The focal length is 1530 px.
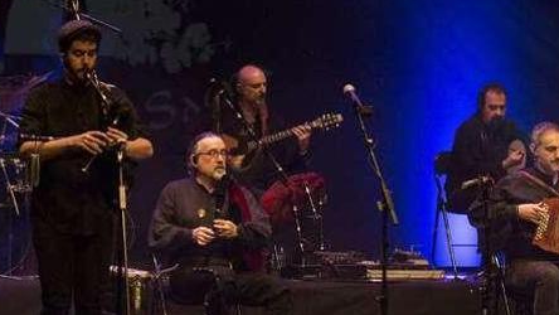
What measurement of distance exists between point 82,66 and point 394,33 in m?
6.46

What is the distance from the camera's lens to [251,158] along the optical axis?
35.1ft

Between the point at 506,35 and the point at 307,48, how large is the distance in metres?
1.90

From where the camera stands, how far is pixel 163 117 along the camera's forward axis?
12.5 metres

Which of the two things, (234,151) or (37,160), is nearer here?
(37,160)

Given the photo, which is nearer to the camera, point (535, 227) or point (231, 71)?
point (535, 227)

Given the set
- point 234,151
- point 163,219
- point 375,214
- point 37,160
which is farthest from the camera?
point 375,214

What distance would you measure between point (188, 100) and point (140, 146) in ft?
18.1

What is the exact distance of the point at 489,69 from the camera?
1350 cm

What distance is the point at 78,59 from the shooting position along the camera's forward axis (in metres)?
6.97

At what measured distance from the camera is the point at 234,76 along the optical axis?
11292mm

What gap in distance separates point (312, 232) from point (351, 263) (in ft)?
1.85

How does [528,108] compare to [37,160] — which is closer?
[37,160]

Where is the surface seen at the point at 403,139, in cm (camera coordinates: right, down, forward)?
(108, -16, 1324)

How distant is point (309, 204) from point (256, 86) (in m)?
0.97

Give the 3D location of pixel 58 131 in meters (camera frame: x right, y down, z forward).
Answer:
(-1.02, -0.12, 7.07)

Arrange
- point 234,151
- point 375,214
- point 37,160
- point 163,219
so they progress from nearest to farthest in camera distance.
point 37,160
point 163,219
point 234,151
point 375,214

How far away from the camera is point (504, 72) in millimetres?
13544

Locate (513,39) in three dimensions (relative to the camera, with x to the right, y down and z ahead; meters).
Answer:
(2.07, -1.04, 13.52)

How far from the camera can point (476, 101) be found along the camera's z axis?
530 inches

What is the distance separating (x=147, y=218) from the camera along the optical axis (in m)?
12.5

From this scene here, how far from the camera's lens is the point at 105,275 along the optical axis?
713 centimetres

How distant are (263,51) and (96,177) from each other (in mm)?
5743
